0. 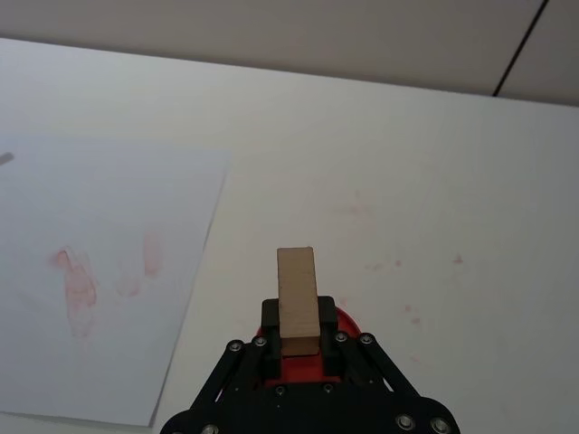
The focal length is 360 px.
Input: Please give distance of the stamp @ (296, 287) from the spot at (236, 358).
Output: 4.4 cm.
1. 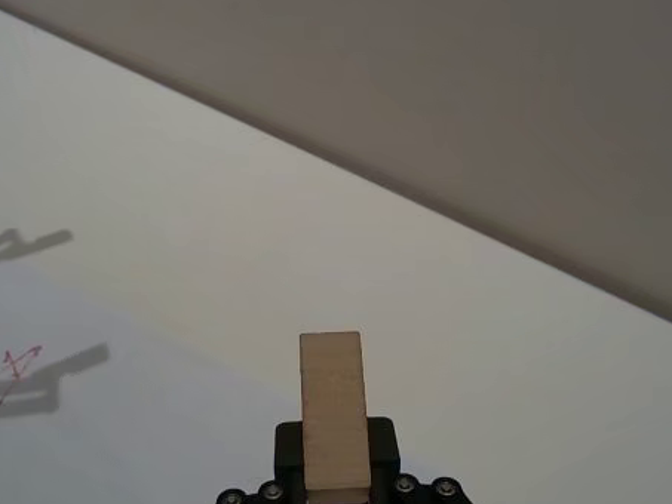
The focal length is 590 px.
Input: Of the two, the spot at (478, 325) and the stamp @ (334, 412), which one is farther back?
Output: The spot at (478, 325).
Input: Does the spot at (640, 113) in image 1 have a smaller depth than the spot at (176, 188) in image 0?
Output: Yes.
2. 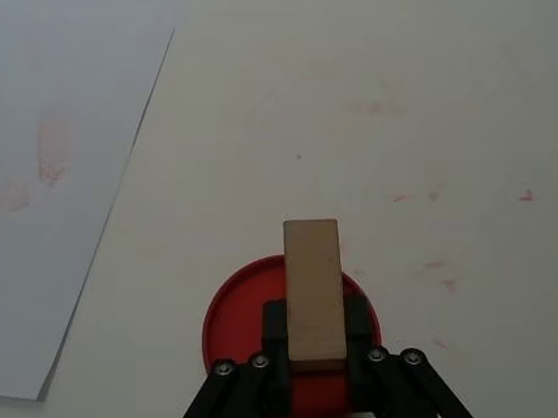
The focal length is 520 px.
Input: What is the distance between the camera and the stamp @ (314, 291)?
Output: 16.8 cm.
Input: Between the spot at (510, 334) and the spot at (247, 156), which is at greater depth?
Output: The spot at (247, 156).
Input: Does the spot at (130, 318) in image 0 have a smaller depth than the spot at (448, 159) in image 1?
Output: Yes.
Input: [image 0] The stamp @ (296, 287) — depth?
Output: 17.0 cm.
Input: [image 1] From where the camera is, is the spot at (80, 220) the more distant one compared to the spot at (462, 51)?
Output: Yes.
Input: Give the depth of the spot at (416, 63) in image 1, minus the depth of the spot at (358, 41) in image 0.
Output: -6.5 cm.
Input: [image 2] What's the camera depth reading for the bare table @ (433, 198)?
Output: 23.2 cm.
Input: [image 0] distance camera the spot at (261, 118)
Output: 33.9 cm.
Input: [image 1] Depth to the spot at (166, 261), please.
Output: 31.8 cm.
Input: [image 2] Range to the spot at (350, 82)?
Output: 26.2 cm.
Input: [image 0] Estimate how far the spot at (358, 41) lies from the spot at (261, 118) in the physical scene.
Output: 12.8 cm.
